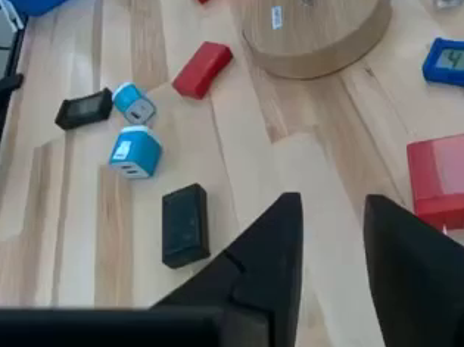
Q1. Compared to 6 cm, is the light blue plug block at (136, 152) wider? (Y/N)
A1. N

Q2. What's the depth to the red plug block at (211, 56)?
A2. 48.2 cm

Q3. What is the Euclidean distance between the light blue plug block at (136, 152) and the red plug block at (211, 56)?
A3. 12.5 cm

